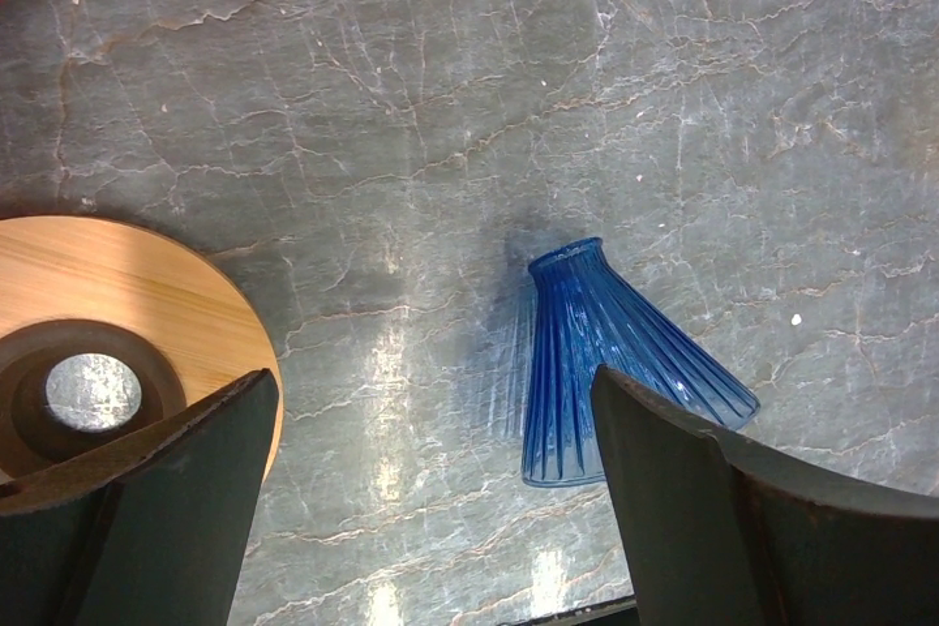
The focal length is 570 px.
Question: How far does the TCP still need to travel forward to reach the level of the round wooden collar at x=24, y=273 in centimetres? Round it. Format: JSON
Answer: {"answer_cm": 3}

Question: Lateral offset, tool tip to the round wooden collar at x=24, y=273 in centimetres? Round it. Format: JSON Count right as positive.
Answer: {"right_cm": -11}

